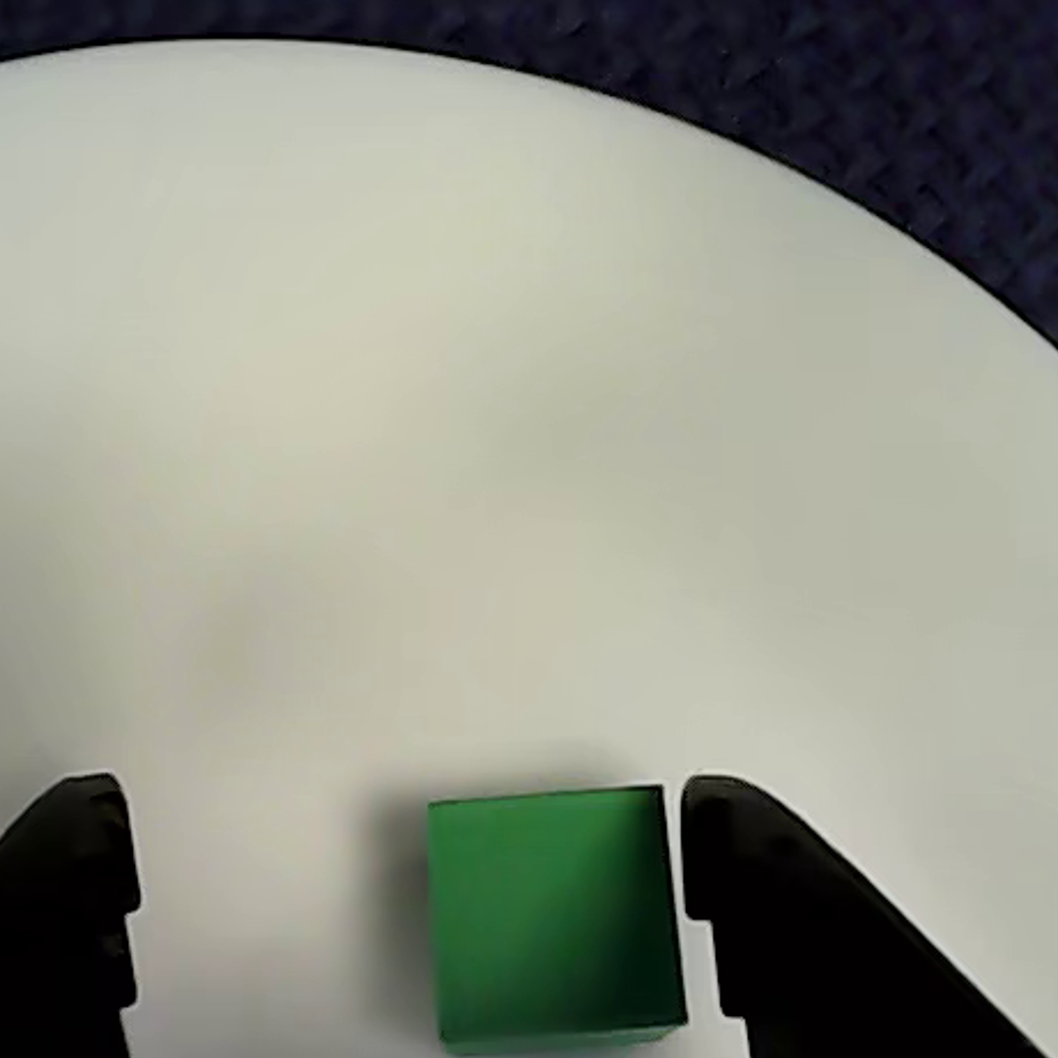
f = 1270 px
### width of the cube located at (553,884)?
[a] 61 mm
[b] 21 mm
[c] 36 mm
[b]

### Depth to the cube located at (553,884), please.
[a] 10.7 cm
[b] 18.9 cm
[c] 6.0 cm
[a]

